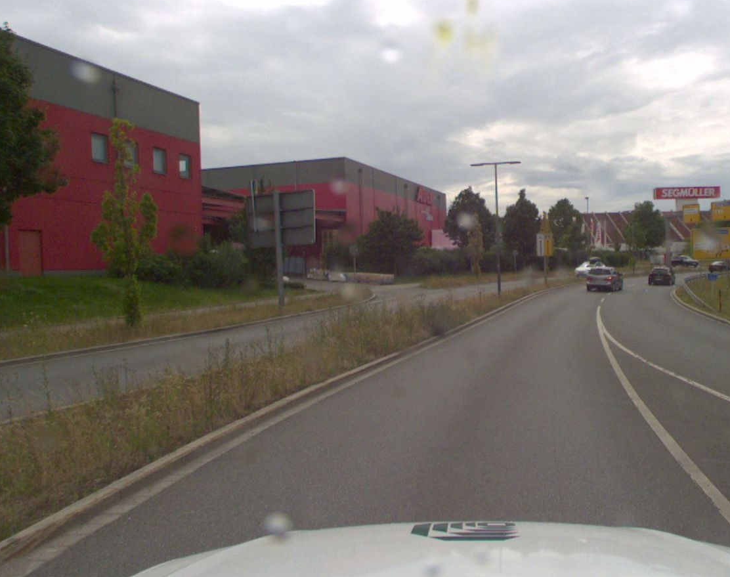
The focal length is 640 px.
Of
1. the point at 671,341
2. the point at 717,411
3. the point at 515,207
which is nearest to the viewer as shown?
the point at 717,411

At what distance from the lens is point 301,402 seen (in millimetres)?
8284

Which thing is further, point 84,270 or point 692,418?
point 84,270

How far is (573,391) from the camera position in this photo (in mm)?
8588

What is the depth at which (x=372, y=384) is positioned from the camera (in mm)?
9616

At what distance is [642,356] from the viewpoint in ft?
40.6

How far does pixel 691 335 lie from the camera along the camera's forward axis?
662 inches

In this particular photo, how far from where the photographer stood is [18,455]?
239 inches

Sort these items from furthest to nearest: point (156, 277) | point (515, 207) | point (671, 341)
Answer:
point (515, 207), point (156, 277), point (671, 341)

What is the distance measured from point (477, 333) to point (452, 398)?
29.9 ft

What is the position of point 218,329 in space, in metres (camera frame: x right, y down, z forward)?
(-4.13, 1.19, 19.60)

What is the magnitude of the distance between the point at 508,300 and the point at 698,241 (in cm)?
1714

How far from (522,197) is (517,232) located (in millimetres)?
4674

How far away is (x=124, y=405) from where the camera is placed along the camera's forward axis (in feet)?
27.7

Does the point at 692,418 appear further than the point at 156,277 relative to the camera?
No

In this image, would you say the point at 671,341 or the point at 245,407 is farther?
the point at 671,341

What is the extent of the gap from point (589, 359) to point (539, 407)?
496 centimetres

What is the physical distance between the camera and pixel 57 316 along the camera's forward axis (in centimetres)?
2410

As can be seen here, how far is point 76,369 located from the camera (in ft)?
42.0

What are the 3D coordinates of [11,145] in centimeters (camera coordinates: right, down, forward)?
(-1060, -435, 2130)

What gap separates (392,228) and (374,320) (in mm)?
39238

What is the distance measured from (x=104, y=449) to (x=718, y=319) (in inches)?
838

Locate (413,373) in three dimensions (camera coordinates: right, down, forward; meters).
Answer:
(0.87, 1.41, 10.62)
